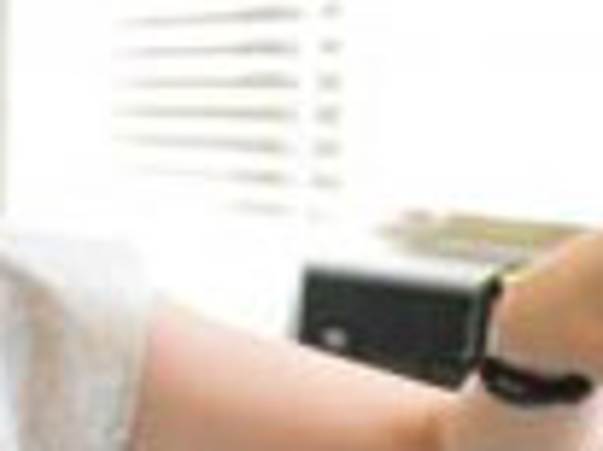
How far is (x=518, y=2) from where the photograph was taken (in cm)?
156

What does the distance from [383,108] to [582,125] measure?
0.77 ft

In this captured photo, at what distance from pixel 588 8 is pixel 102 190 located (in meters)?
0.79

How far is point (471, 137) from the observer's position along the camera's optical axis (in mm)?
1622

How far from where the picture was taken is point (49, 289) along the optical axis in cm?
109

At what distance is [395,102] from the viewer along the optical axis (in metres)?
1.69

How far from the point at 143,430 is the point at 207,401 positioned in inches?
1.8

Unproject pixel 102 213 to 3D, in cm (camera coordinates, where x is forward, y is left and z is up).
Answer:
(215, 23, 1)

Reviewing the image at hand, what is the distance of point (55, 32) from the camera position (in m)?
2.19

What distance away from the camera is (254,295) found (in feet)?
6.25

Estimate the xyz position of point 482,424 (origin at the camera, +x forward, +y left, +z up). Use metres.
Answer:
(1.01, -0.09, -0.10)

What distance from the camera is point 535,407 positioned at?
3.21 ft

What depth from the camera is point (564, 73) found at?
1.53 m

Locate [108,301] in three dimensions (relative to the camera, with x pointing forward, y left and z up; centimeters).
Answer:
(109, 11, -4)

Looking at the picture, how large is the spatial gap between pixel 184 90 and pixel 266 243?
8.4 inches

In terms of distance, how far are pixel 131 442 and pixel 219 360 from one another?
7cm

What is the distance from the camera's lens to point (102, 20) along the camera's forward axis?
2144 mm
